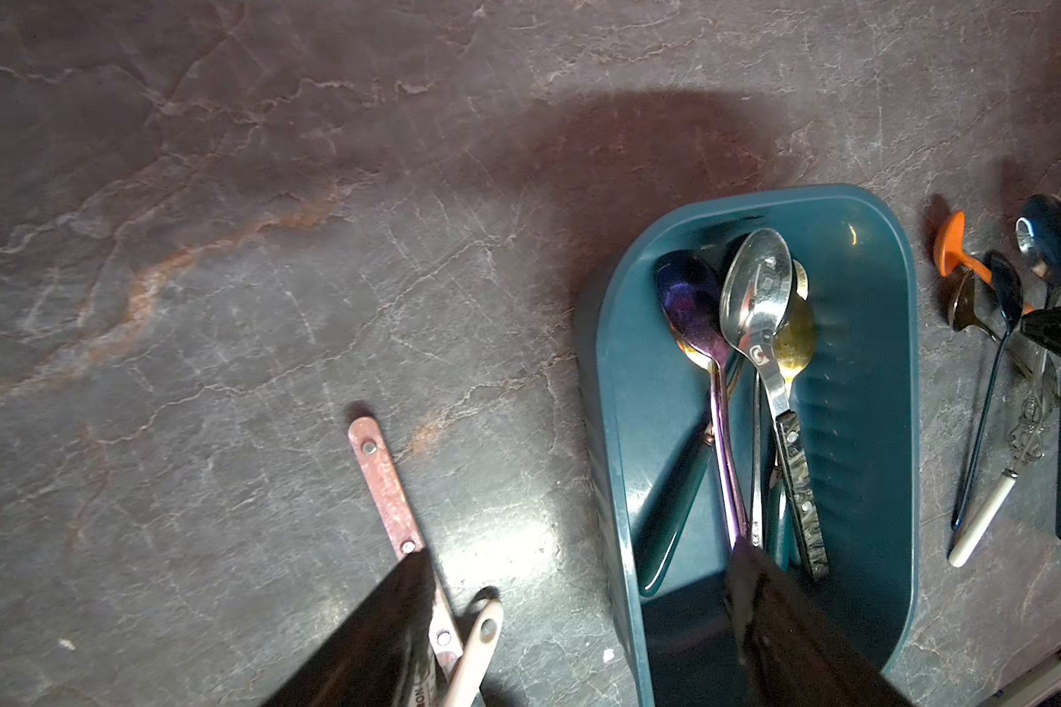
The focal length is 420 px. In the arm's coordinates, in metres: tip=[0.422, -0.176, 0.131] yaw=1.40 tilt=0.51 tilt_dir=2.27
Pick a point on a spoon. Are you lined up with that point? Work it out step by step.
Spoon: at (684, 278)
Where the gripper would land: (502, 423)
Error right in the picture ≈ 0.094 m
Error up in the picture ≈ 0.066 m
Picture right, in the arm's axes = (cos(yaw), sin(yaw)) = (cos(1.40), sin(1.40)) = (0.170, 0.985)
Picture up, in the arm's axes = (-sin(yaw), cos(yaw)) = (-0.985, 0.170)
Move = error right × picture right + error up × picture up = 0.094 × (0.170, 0.985) + 0.066 × (-0.985, 0.170) = (-0.049, 0.104) m
New position = tip + move = (0.422, -0.176) + (-0.049, 0.104) = (0.373, -0.072) m
Distance to move = √((-0.049)² + 0.104²) = 0.115 m
Lined up (within 0.02 m)? 0.115 ≥ 0.02, so no
